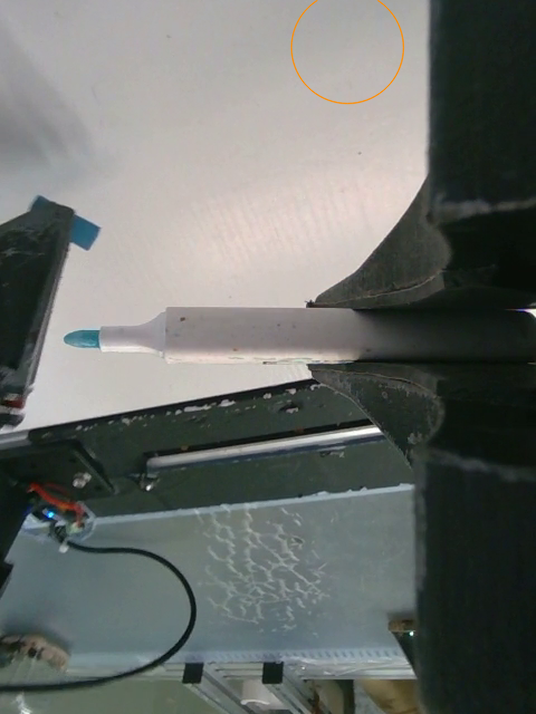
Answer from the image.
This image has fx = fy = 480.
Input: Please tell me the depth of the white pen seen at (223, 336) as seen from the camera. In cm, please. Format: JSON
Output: {"value_cm": 10.0}
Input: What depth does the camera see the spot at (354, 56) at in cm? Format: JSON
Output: {"value_cm": 19.2}
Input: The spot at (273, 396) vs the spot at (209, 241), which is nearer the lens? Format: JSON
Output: {"value": "spot at (209, 241)"}
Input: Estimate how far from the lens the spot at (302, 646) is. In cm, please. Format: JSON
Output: {"value_cm": 63.1}
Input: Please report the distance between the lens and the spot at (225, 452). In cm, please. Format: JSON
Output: {"value_cm": 37.9}
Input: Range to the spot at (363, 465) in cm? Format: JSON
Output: {"value_cm": 36.9}
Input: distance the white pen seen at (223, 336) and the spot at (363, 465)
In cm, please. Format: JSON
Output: {"value_cm": 29.4}
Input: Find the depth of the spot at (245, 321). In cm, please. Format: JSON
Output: {"value_cm": 10.1}
